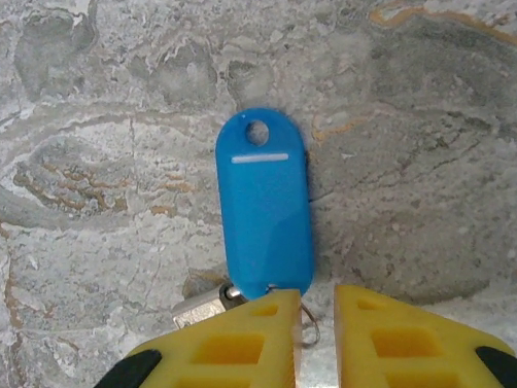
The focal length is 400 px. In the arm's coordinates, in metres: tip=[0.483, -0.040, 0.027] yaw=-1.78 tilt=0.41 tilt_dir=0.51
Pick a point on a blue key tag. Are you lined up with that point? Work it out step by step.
Blue key tag: at (262, 215)
Spot straight below the gripper: (326, 289)
Error right in the picture ~ -0.013 m
Error up in the picture ~ 0.020 m
Picture right, in the arm's axes = (cos(yaw), sin(yaw)) = (cos(-1.78), sin(-1.78)) = (-0.208, -0.978)
Picture up, in the arm's axes = (-sin(yaw), cos(yaw)) = (0.978, -0.208)
Move = error right * picture right + error up * picture up = -0.013 * (-0.208, -0.978) + 0.020 * (0.978, -0.208) = (0.022, 0.009) m
New position = tip + move = (0.483, -0.040) + (0.022, 0.009) = (0.505, -0.031) m
Length of the move = sqrt(0.022**2 + 0.009**2) = 0.024 m
Lined up (within 0.02 m)? 0.024 >= 0.02, so no
